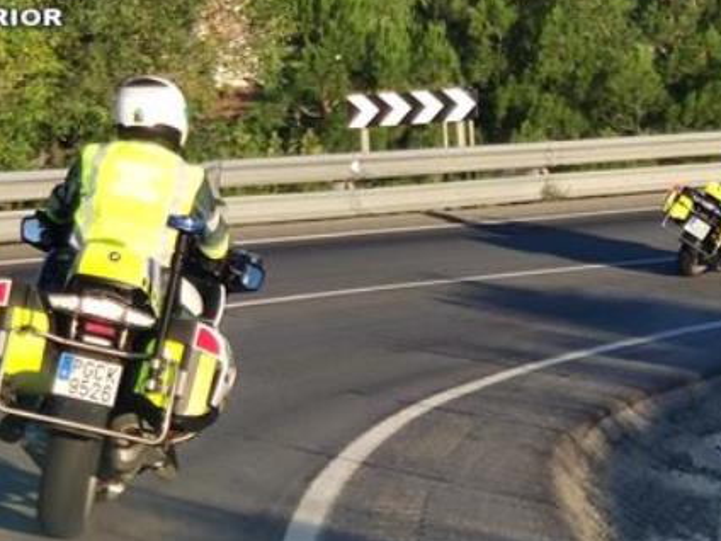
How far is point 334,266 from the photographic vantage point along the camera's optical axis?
1842 centimetres

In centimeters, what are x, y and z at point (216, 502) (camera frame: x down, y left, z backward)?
(98, 61, -891)

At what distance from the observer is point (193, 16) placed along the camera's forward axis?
28919 mm

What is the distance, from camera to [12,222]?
2011 centimetres

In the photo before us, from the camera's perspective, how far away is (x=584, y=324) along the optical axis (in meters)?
15.3

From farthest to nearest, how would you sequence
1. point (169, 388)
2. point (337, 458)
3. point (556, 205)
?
point (556, 205) → point (337, 458) → point (169, 388)

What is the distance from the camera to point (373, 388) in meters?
12.3

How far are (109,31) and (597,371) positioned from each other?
615 inches

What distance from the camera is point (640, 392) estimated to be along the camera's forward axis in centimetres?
1251

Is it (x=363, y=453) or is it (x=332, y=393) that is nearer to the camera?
(x=363, y=453)

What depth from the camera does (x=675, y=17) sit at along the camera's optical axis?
3656cm

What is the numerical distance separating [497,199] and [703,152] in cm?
372

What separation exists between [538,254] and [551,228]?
2.27 m

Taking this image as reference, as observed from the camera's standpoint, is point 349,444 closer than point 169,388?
No

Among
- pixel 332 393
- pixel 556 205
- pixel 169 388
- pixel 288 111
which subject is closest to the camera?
pixel 169 388

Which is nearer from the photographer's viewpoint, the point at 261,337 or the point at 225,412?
the point at 225,412

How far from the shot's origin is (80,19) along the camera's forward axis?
27.2 m

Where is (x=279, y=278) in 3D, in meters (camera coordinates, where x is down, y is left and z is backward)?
(0.06, 0.67, -17.53)

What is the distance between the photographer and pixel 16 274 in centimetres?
1784

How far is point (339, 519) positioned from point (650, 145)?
1802 cm

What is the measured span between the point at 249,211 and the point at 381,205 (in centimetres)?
202

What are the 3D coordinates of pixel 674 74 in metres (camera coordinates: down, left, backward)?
(-3.34, -5.33, -35.74)

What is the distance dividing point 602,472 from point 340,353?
3.05m
